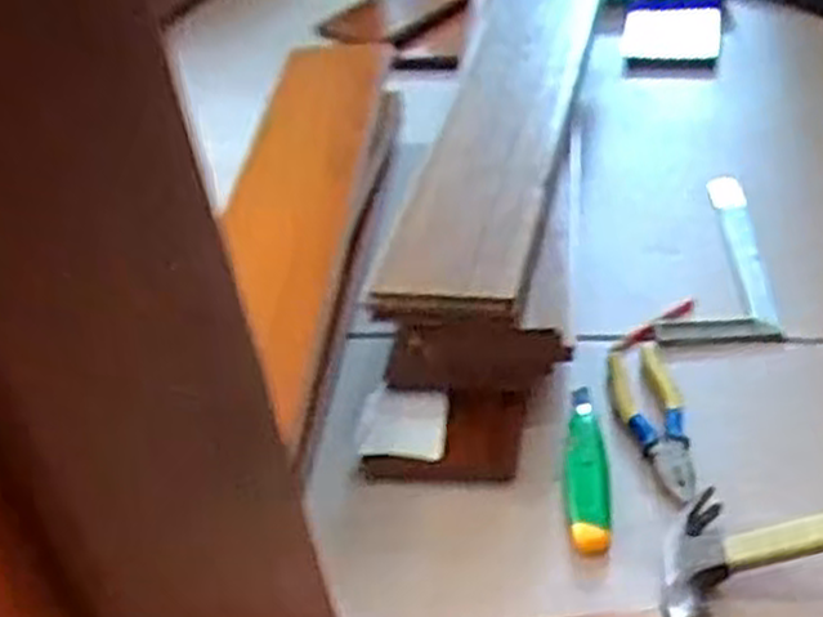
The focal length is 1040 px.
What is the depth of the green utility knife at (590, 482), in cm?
84.8
